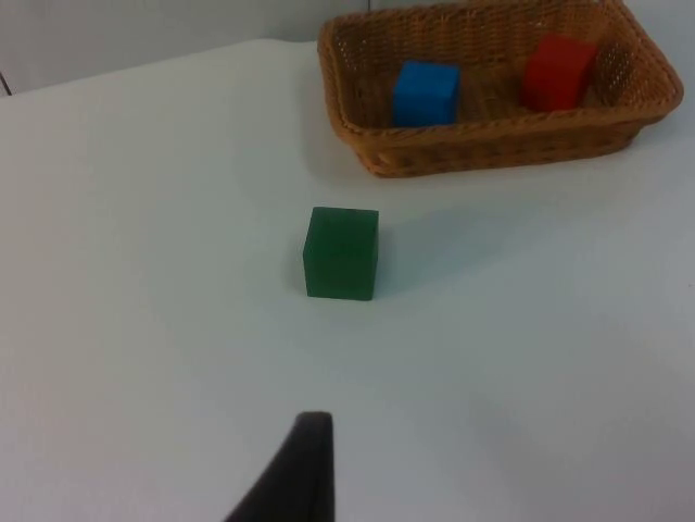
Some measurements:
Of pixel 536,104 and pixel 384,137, pixel 536,104 is lower.
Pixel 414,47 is 1.4in above the work surface.
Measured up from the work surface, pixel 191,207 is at 0.0in.
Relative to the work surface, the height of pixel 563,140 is 1.3in.
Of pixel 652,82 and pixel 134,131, pixel 652,82 is higher.
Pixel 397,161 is 1.0in above the work surface.
